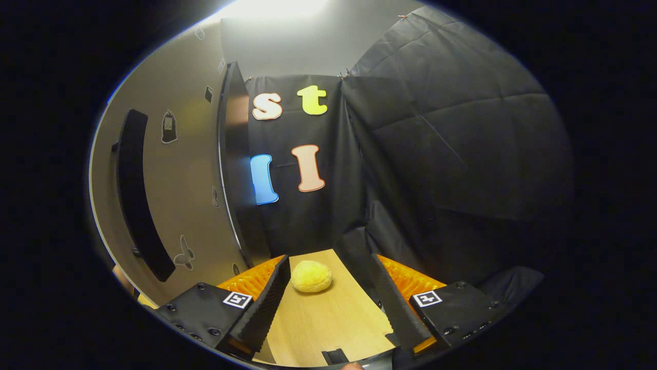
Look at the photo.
What is the distance between the camera and the spot at (333,101)?
=> 35.3 inches
What is the distance between the camera and the spot at (428,85)?
=> 13.8 inches
What is the distance between the camera and the spot at (311,181)?
=> 33.6 inches
What is the distance between the camera and the spot at (464,225)?
=> 15.1 inches
What is the distance between the camera and the spot at (447,105)?
=> 12.7 inches
What is the distance between the camera and the spot at (372,143)?
=> 30.0 inches
Is distance camera to the spot at (308,218) smaller than 20 inches?
=> no
